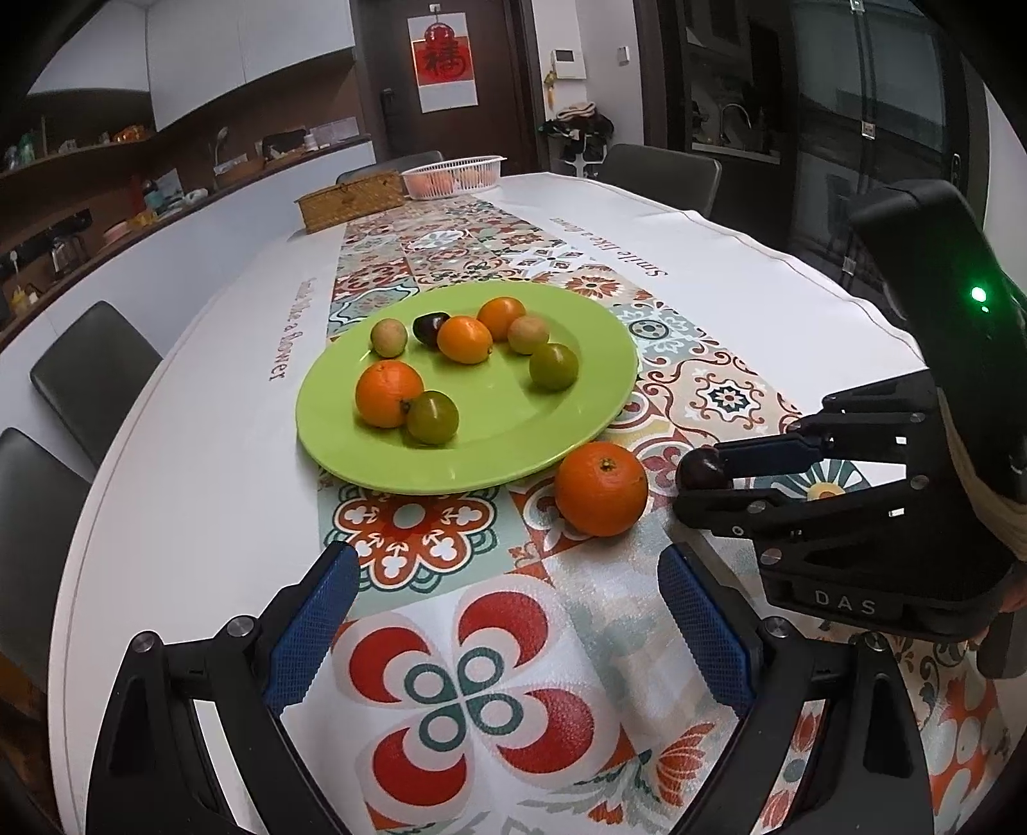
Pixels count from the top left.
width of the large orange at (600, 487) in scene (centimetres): 4
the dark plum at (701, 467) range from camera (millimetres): 158
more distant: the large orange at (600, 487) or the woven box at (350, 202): woven box
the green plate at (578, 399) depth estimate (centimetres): 21
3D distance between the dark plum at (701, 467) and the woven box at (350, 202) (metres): 0.95
